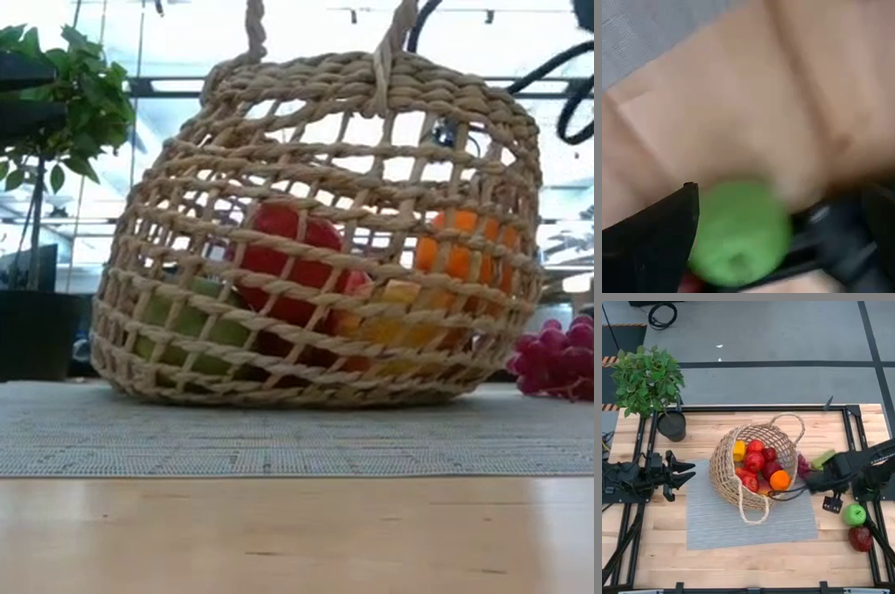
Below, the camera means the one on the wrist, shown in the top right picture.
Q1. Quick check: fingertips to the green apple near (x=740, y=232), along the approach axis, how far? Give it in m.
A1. 0.071 m

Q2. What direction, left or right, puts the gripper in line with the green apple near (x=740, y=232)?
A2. left

